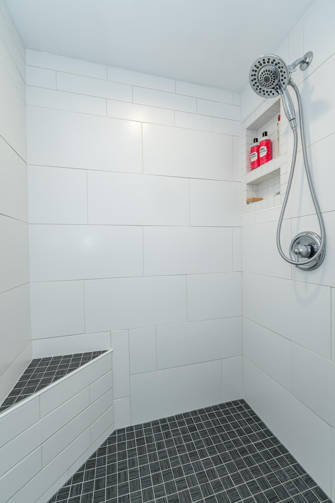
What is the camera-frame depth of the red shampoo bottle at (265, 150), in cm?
127.5
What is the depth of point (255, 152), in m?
1.34
